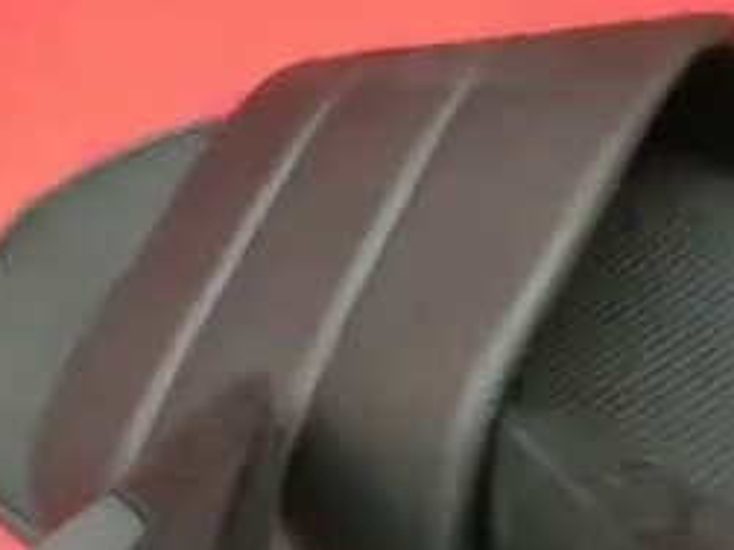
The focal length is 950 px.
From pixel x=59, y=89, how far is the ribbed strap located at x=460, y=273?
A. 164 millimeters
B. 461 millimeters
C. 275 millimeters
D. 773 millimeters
A.
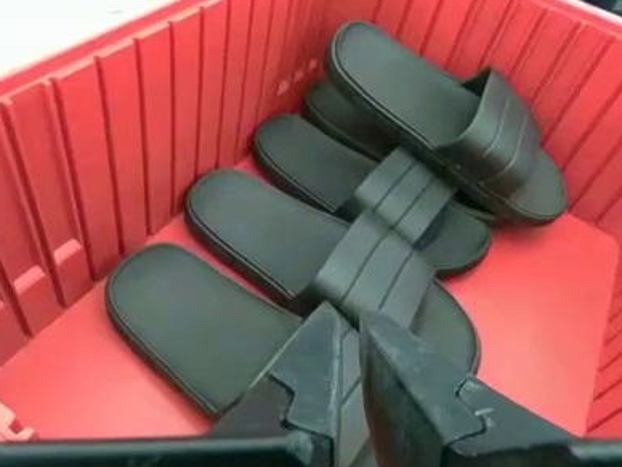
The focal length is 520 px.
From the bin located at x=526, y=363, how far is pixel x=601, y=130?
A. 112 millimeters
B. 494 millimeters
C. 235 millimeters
C.
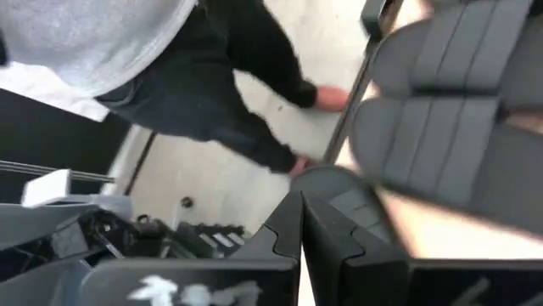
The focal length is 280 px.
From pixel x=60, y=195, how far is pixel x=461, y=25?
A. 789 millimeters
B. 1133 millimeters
B.
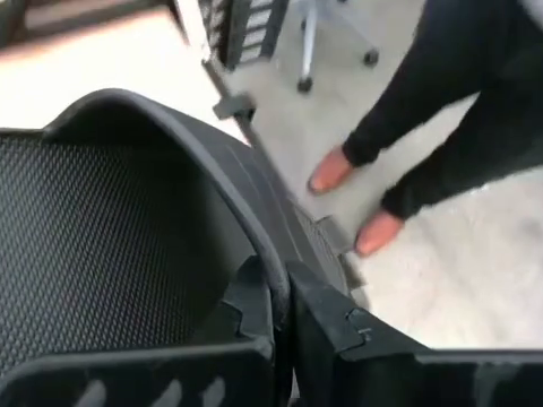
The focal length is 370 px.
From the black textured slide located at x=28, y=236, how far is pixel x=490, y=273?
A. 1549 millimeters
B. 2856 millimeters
A.
